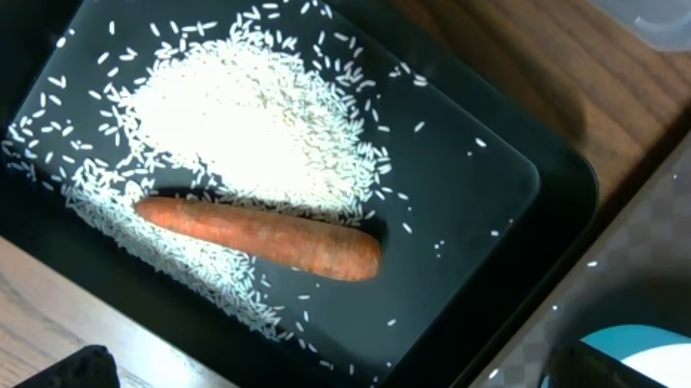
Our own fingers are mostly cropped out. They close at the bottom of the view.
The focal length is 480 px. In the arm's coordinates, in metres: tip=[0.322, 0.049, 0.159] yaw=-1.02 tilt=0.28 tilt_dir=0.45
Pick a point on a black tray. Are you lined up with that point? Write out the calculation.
Black tray: pixel (455, 296)
Where the gripper would land: (319, 207)
Offset right in the picture ≈ 0.077 m
Offset up in the picture ≈ -0.051 m
Picture right, in the arm's axes = (cos(yaw), sin(yaw)) = (cos(-1.02), sin(-1.02)) = (0.523, -0.852)
Picture up, in the arm's axes = (-sin(yaw), cos(yaw)) = (0.852, 0.523)
Move = offset right × picture right + offset up × picture up = 0.077 × (0.523, -0.852) + (-0.051) × (0.852, 0.523) = (-0.003, -0.092) m
New position = tip + move = (0.322, 0.049) + (-0.003, -0.092) = (0.319, -0.043) m
Length of the move = √((-0.003)² + (-0.092)²) = 0.092 m
Lined up (within 0.02 m)? 0.092 ≥ 0.02, so no
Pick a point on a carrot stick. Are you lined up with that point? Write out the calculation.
Carrot stick: pixel (331, 251)
Where the gripper would land: (319, 207)
Offset right in the picture ≈ 0.007 m
Offset up in the picture ≈ -0.018 m
Picture right, in the arm's axes = (cos(yaw), sin(yaw)) = (cos(-1.02), sin(-1.02)) = (0.523, -0.852)
Picture up, in the arm's axes = (-sin(yaw), cos(yaw)) = (0.852, 0.523)
Move = offset right × picture right + offset up × picture up = 0.007 × (0.523, -0.852) + (-0.018) × (0.852, 0.523) = (-0.012, -0.015) m
New position = tip + move = (0.322, 0.049) + (-0.012, -0.015) = (0.310, 0.034) m
Length of the move = √((-0.012)² + (-0.015)²) = 0.019 m
Lined up (within 0.02 m)? 0.019 < 0.02, so yes
